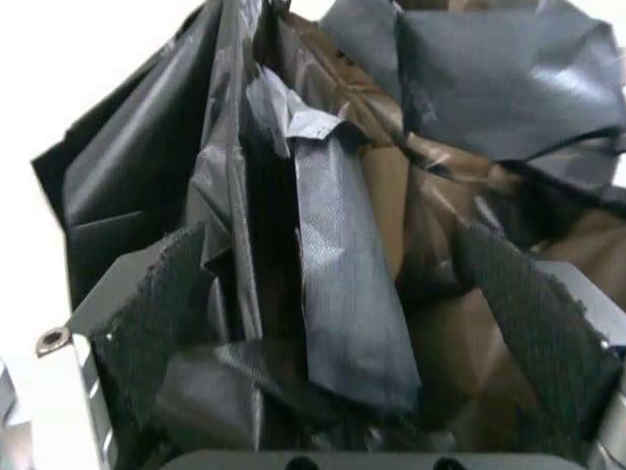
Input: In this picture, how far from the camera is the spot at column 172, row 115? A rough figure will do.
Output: 22 centimeters
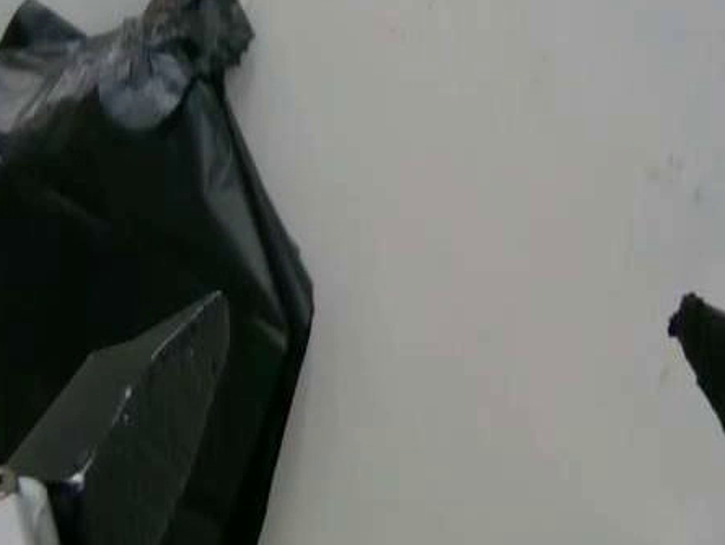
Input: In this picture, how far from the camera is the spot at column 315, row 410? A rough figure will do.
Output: 45 centimeters
